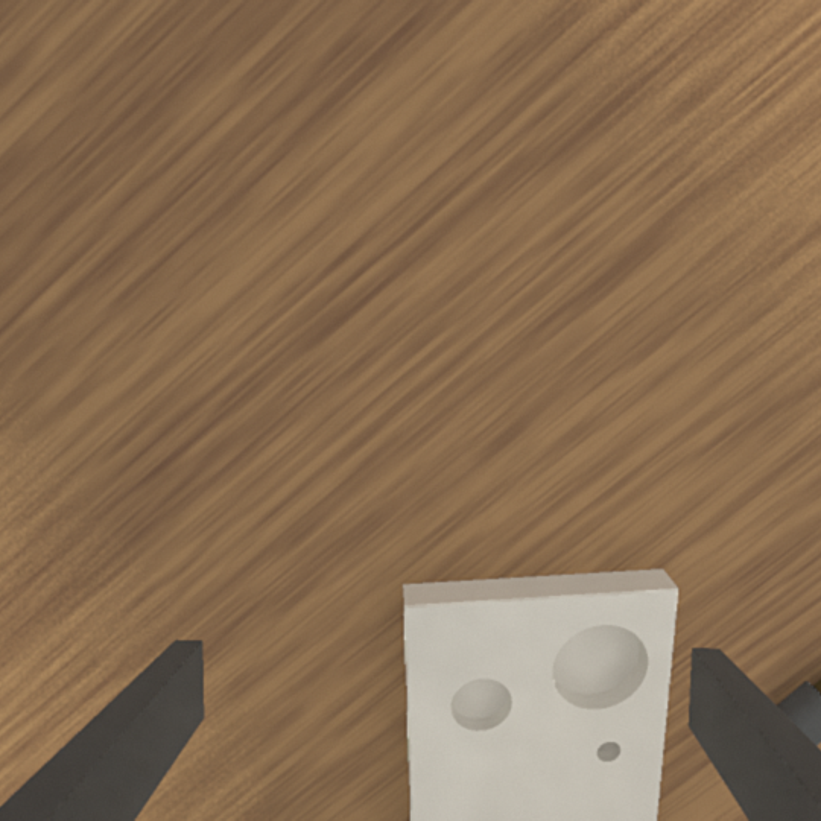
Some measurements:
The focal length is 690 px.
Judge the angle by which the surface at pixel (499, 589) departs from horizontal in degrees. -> 90°.
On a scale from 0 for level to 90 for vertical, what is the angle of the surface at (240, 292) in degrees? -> 0°.
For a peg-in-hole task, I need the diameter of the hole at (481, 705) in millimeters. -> 16 millimeters.
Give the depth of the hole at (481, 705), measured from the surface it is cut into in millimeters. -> 4 millimeters.
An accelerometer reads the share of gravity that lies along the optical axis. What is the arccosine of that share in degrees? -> 16°.
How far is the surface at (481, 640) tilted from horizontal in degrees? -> 0°.
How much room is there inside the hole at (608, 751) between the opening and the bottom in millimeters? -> 4 millimeters.
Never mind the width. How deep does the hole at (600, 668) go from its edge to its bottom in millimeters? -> 6 millimeters.
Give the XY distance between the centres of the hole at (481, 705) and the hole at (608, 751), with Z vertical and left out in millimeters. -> 38 millimeters.
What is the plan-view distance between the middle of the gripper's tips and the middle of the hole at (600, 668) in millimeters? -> 49 millimeters.
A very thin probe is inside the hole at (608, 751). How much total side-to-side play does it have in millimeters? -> 7 millimeters.
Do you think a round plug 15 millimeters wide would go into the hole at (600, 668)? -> Yes.
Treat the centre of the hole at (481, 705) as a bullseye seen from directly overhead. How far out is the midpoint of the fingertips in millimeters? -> 35 millimeters.
